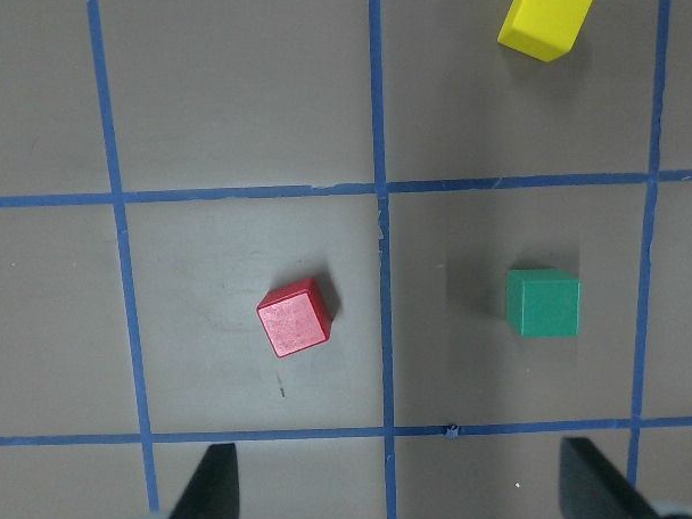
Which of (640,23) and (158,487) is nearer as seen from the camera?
(640,23)

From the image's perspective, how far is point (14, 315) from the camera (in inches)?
20.13

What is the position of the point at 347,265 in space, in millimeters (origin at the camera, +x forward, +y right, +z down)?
(492, 2, 6)

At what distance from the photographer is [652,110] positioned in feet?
1.496

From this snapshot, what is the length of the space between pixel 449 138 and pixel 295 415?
30.4cm

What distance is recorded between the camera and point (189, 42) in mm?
459

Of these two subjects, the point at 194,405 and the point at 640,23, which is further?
the point at 194,405

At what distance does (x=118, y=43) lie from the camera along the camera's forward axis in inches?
18.14

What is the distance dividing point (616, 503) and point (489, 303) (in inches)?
15.34

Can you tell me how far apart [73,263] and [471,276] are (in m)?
0.374

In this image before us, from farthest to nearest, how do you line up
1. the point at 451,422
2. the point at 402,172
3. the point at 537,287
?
the point at 451,422 > the point at 402,172 > the point at 537,287

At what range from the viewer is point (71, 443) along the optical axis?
1.756 feet

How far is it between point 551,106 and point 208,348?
38.7 cm

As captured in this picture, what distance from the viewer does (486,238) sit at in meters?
0.482

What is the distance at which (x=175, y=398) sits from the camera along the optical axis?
0.523 metres

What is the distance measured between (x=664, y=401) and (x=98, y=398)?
55.6 cm

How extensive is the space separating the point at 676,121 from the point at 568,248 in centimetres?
14.3

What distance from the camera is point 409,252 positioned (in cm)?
48.8

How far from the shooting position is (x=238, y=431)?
0.527 metres

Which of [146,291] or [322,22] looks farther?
[146,291]

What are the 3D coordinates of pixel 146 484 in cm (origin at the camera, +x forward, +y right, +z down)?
(54.2, -20.4, 23.0)

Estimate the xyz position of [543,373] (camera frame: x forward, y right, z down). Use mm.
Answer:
(505, 191, 111)

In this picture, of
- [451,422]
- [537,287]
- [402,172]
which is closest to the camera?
[537,287]
